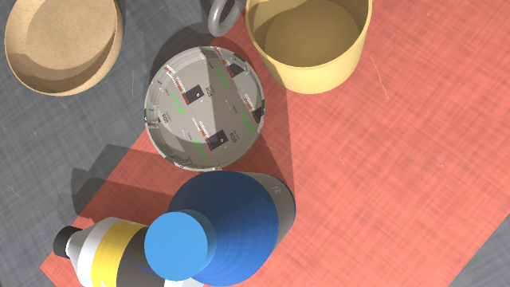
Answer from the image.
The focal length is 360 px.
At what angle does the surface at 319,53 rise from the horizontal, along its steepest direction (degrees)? 0
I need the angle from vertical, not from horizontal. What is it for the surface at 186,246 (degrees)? 90
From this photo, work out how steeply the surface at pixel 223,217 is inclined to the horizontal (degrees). 62
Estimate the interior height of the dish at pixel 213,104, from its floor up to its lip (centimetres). 1.9
